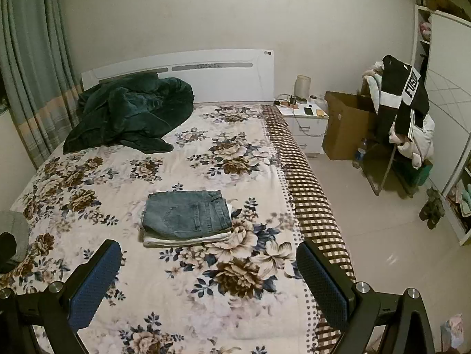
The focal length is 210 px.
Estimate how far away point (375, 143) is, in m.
1.58
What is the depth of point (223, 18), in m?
1.42
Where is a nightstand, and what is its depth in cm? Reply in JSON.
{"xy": [307, 129], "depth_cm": 168.3}
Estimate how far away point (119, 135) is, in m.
1.28
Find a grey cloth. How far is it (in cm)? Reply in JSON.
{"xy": [174, 214], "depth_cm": 77.7}
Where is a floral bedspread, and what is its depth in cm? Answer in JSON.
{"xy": [208, 319], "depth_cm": 54.1}
